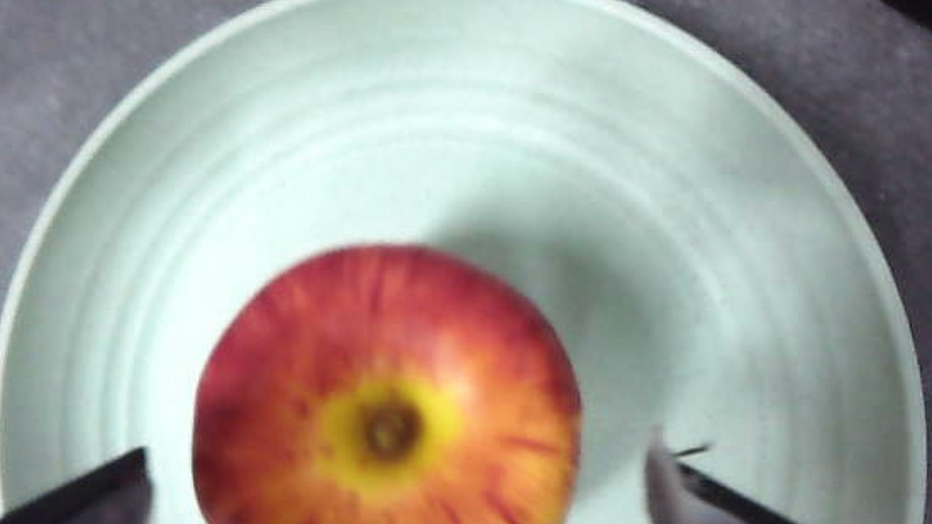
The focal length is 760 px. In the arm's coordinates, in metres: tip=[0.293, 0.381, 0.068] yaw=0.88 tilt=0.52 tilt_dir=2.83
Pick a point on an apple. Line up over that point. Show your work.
Apple: at (385, 446)
Going straight down, the gripper lands at: (404, 469)
Error right in the picture ~ 0.000 m
Error up in the picture ~ 0.004 m
Picture right, in the arm's axes = (cos(yaw), sin(yaw)) = (cos(0.88), sin(0.88)) = (0.637, 0.771)
Picture up, in the arm's axes = (-sin(yaw), cos(yaw)) = (-0.771, 0.637)
Move = error right * picture right + error up * picture up = 0.000 * (0.637, 0.771) + 0.004 * (-0.771, 0.637) = (-0.003, 0.003) m
New position = tip + move = (0.293, 0.381) + (-0.003, 0.003) = (0.290, 0.384) m
Distance to move = sqrt((-0.003)**2 + 0.003**2) = 0.004 m
Lined up to begin with (within 0.02 m)? 0.004 < 0.02, so yes
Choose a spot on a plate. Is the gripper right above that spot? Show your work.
Plate: at (517, 121)
Going straight down, the gripper lands at: (404, 469)
Error right in the picture ~ 0.018 m
Error up in the picture ~ 0.077 m
Picture right, in the arm's axes = (cos(yaw), sin(yaw)) = (cos(0.88), sin(0.88)) = (0.637, 0.771)
Picture up, in the arm's axes = (-sin(yaw), cos(yaw)) = (-0.771, 0.637)
Move = error right * picture right + error up * picture up = 0.018 * (0.637, 0.771) + 0.077 * (-0.771, 0.637) = (-0.048, 0.063) m
New position = tip + move = (0.293, 0.381) + (-0.048, 0.063) = (0.245, 0.444) m
Distance to move = sqrt((-0.048)**2 + 0.063**2) = 0.079 m
Lined up (within 0.02 m)? 0.079 >= 0.02, so no
